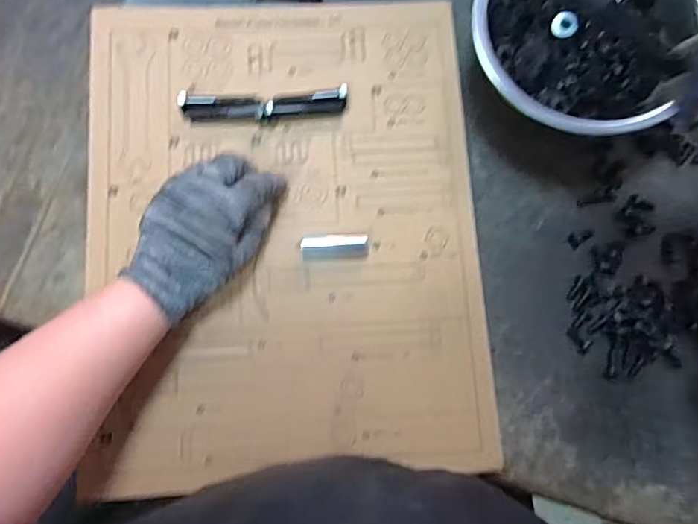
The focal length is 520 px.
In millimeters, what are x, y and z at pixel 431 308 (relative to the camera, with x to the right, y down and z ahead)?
(63, 35, 395)

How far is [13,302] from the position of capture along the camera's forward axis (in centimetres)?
39.0

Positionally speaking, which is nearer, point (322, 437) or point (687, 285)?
point (322, 437)

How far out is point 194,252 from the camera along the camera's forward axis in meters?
0.34

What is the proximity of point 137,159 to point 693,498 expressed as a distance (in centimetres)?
49.8

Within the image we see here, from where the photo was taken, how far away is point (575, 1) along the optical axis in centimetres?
43.8

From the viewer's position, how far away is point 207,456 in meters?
0.37

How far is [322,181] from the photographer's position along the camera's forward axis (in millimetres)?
409

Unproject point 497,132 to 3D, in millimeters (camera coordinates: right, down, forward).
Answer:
(125, -109, 434)

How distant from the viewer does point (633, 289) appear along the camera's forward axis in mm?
418

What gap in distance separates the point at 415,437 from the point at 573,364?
0.456 ft

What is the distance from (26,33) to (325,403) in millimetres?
393

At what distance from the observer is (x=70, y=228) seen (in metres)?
0.40

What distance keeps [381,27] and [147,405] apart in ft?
1.16

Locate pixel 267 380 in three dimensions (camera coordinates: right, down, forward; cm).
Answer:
(-6.1, 8.8, 38.4)

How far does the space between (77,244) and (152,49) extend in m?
0.17

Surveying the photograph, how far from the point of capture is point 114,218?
1.291ft

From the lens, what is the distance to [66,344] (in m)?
0.30

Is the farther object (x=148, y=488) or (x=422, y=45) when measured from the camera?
(x=422, y=45)

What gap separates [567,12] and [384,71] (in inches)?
6.49

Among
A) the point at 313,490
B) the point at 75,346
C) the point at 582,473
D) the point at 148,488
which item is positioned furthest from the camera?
the point at 582,473

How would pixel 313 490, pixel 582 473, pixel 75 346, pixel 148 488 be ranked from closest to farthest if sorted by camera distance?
pixel 313 490
pixel 75 346
pixel 148 488
pixel 582 473

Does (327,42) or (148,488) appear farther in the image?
(327,42)
